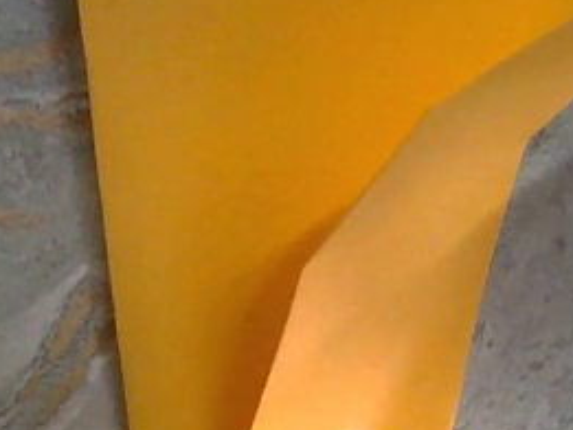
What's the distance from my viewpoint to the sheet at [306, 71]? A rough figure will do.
The depth is 8 cm.
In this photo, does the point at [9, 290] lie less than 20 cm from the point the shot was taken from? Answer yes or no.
yes
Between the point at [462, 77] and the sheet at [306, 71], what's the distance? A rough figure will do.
It comes to 2 cm.
